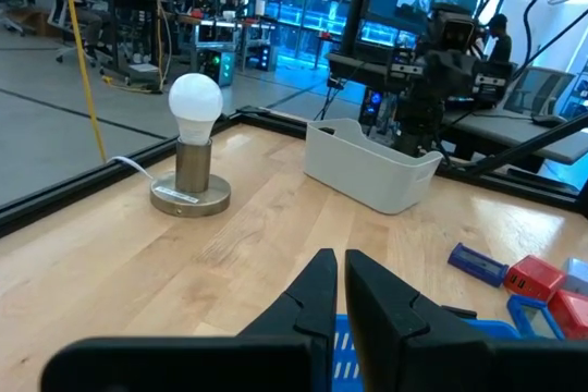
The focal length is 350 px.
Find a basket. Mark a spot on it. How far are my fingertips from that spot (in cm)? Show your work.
Where the fingertips would meet: at (339, 262), depth ≈ 11.0 cm
Basket: at (380, 175), depth ≈ 50.0 cm
Ahead = object depth − fingertip depth = 50.0 − 11.0 = 39.0 cm
Right of the fingertips ≈ 9.5 cm
Down from the fingertips ≈ -5.3 cm
Straight-line distance = √(ahead² + right² + down²) = √(39.0² + 9.5² + (-5.3)²) = 40.5 cm
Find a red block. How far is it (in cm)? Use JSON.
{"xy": [583, 317], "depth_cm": 33.6}
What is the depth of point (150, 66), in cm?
404.1
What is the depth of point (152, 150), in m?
0.525
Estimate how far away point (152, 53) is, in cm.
403.9
